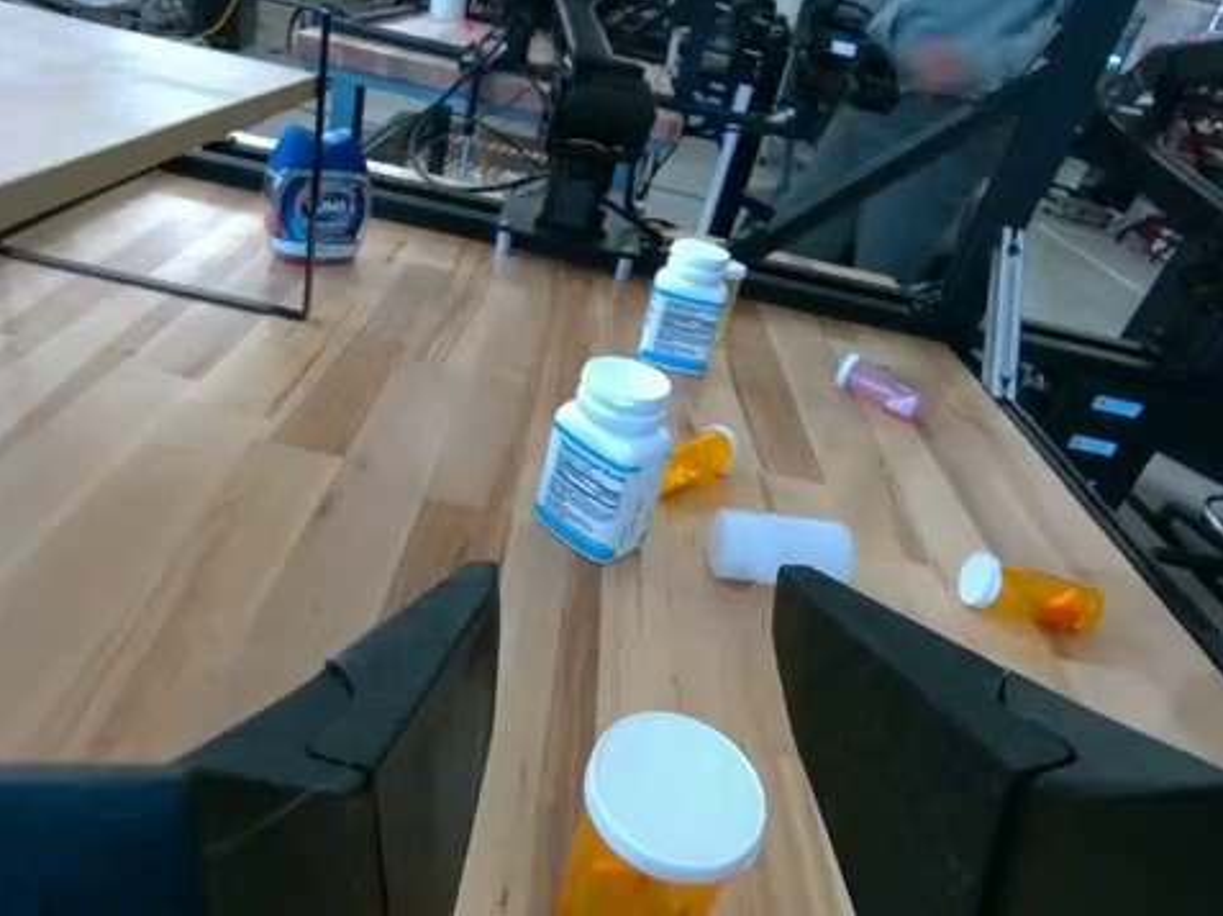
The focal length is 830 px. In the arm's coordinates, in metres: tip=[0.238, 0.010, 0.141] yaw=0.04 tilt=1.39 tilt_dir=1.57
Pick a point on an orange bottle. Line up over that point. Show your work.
Orange bottle: at (665, 819)
Where the gripper would land: below the image
Gap right in the image: about 0.030 m
Gap up in the image: about 0.041 m
Image right, in the arm's axes = (cos(yaw), sin(yaw)) = (cos(0.04), sin(0.04)) = (0.999, 0.040)
Image up, in the arm's axes = (-sin(yaw), cos(yaw)) = (-0.040, 0.999)
Move = gap right * image right + gap up * image up = 0.030 * (0.999, 0.040) + 0.041 * (-0.040, 0.999) = (0.028, 0.042) m
Goal = tip + move = (0.238, 0.010) + (0.028, 0.042) = (0.266, 0.052) m
Length of the move = sqrt(0.028^2 + 0.042^2) = 0.050 m
Lined up before the move (within 0.02 m)? 0.050 >= 0.02, so no
